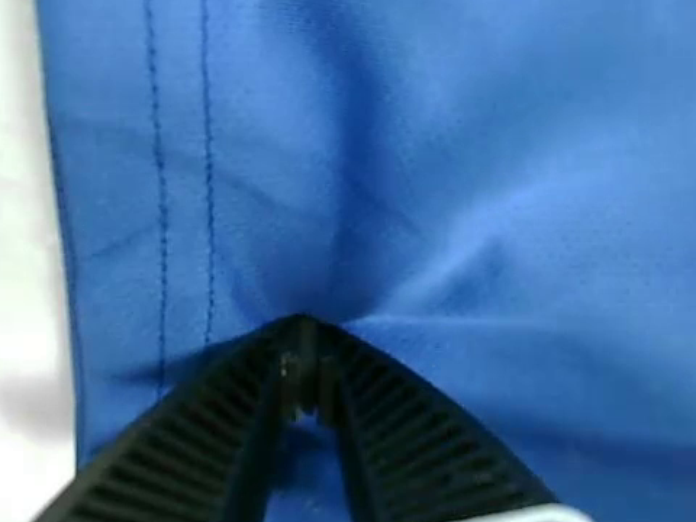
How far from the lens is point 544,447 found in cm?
14.6

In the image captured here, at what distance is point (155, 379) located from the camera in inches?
4.92

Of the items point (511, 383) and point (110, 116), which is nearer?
point (110, 116)

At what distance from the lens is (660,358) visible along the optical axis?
133 mm

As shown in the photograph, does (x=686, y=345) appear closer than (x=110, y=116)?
No

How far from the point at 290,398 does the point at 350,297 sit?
21 millimetres

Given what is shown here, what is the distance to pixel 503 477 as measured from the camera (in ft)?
0.287

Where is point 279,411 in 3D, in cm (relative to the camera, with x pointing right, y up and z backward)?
(-1.2, -2.6, -11.3)

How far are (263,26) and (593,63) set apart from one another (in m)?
0.053

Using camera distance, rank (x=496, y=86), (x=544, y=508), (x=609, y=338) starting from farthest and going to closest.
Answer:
(x=609, y=338), (x=496, y=86), (x=544, y=508)

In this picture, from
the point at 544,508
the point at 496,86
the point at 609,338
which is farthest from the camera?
the point at 609,338

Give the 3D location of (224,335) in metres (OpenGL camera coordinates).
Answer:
(-0.023, -0.014, -0.122)

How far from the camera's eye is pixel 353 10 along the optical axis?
0.096m

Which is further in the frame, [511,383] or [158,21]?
[511,383]

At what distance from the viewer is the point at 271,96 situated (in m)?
0.101

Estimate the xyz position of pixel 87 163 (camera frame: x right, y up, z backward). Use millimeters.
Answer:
(-42, 16, -104)

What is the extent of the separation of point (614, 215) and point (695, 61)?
0.028 m

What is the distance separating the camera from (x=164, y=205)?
0.355ft

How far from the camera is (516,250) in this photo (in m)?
0.119

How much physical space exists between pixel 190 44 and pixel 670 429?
0.412 feet

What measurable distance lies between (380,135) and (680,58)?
5.0 cm

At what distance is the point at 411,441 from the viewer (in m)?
0.094
